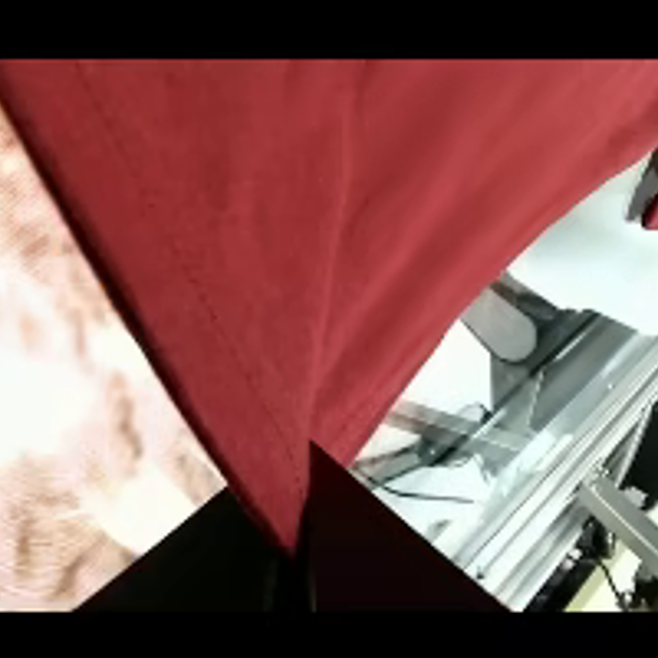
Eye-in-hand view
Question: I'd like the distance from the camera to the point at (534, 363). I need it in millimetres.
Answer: About 497 mm from the camera.

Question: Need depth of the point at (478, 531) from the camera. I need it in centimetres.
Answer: Somewhere near 52.9 cm.

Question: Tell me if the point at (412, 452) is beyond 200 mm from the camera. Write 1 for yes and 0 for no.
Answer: 1

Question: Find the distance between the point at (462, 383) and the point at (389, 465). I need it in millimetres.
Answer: The distance is about 62 mm.

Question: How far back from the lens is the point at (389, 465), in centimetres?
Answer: About 39.6 cm.

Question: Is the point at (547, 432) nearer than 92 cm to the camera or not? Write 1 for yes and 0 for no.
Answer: 1

